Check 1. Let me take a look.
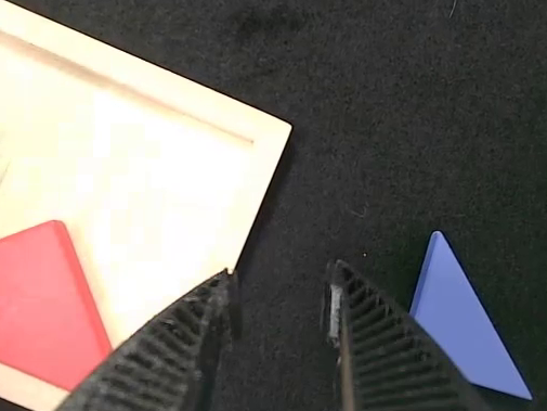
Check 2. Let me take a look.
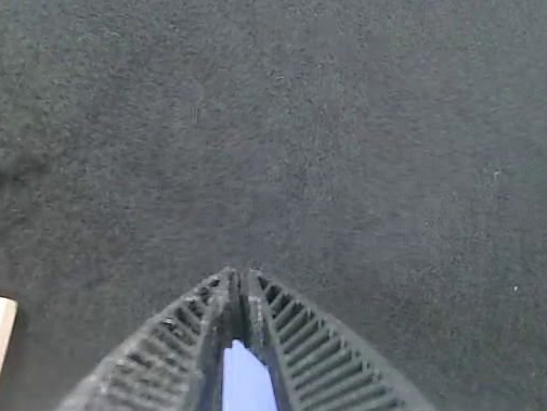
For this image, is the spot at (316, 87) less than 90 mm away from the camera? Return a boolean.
false

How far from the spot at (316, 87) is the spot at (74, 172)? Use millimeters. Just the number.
102

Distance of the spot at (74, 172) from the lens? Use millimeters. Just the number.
184

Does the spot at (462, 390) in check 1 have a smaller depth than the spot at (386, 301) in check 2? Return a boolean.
true

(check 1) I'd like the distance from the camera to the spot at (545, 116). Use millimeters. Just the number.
187

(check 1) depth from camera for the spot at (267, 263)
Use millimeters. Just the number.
175

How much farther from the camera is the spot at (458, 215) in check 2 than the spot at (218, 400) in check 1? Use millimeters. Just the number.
26

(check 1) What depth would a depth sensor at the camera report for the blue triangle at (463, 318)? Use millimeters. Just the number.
170

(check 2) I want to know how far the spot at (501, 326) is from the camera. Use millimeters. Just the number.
181

